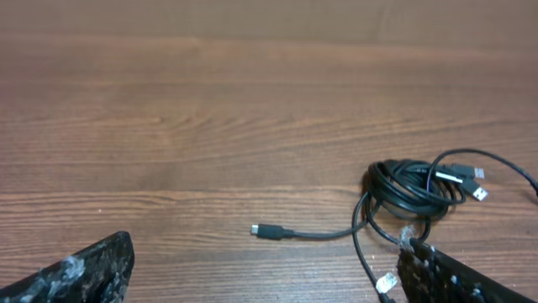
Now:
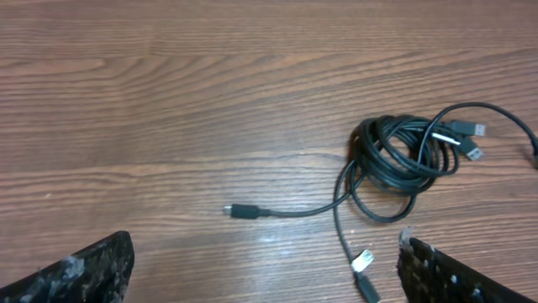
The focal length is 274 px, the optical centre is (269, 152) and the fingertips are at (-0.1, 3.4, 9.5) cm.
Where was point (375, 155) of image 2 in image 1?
[387, 184]
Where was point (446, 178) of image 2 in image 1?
[458, 215]
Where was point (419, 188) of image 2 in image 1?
[432, 215]
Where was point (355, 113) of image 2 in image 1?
[364, 160]
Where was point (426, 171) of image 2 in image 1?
[436, 198]
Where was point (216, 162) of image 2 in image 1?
[245, 192]
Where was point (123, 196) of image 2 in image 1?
[162, 215]
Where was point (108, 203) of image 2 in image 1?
[148, 219]
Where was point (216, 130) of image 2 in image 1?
[246, 169]
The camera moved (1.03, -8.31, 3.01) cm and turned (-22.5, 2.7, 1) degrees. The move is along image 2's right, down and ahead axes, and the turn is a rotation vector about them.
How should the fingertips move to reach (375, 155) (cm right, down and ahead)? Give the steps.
Same point in image 1: (387, 184)
Lens distortion: small
With the camera's turn undone = (387, 184) rotated by (22.5, -2.7, -1) degrees = (375, 73)
Disparity in y = 73 − 155 = -82 px
Pixels from centre = 73 − 152 = -79 px
Depth = (focal length × move down − pixels from centre × move ahead) ÷ disparity = (274 × (-8.31) − (-79) × 3.01) ÷ (-82) = (-2276.94 − (-237.79)) ÷ (-82) = -2039.15 ÷ (-82) = 24.9 cm
Right of the camera = (x − centre x) × depth ÷ focal length = (375 − 269) × 24.9 ÷ 274 = 9.6 cm
Down from the camera = (y − centre y) × depth ÷ focal length = (155 − 152) × 24.9 ÷ 274 = 0.3 cm
Offset = (right, down, depth) − fingertips = (9.6, 0.3, 24.9) − (-0.1, 3.4, 9.5) = (9.7, -3.1, 15.4) cm
Between the fingers? no
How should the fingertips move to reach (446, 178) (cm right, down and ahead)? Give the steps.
Same point in image 1: (458, 215)
Lens distortion: small
With the camera's turn undone = (458, 215) rotated by (22.5, -2.7, -1) degrees = (438, 103)
Disparity in y = 103 − 178 = -75 px
Pixels from centre = 103 − 152 = -49 px
Depth = (focal length × move down − pixels from centre × move ahead) ÷ disparity = (274 × (-8.31) − (-49) × 3.01) ÷ (-75) = (-2276.94 − (-147.49)) ÷ (-75) = -2129.45 ÷ (-75) = 28.4 cm
Right of the camera ≈ 18.6 cm
Down from the camera ≈ 2.8 cm
Offset = (right, down, depth) − fingertips = (18.6, 2.8, 28.4) − (-0.1, 3.4, 9.5) = (18.7, -0.6, 18.9) cm
Between the fingers? no
